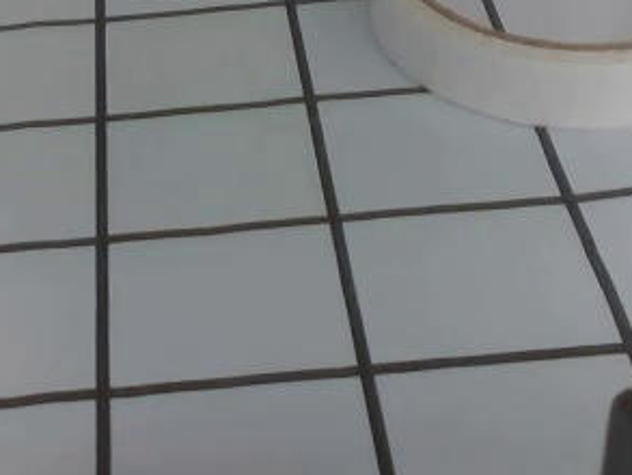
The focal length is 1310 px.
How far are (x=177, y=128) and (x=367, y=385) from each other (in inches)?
3.38

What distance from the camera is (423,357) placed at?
24.6 cm

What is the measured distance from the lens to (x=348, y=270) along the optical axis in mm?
262

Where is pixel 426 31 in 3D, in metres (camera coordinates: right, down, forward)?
(0.025, -0.046, 0.295)

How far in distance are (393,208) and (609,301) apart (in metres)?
0.05

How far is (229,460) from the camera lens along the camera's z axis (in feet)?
0.75

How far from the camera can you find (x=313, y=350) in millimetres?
247

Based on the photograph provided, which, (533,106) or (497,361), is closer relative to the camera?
(497,361)

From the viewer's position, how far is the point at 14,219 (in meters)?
0.28

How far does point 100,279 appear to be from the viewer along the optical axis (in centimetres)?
26.2

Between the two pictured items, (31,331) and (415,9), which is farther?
(415,9)

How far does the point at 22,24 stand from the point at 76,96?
36mm

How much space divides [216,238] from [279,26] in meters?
0.08

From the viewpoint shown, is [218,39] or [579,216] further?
[218,39]

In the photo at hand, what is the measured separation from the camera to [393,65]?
311 millimetres

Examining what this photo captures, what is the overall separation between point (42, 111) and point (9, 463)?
0.332ft

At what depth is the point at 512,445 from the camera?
0.23 m

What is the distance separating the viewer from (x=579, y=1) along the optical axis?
32.7cm

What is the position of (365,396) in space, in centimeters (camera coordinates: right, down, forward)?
(0.9, 2.8, 23.9)

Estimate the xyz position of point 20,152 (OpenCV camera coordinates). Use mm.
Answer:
(-67, -19, 292)

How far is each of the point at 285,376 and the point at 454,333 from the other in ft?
0.11
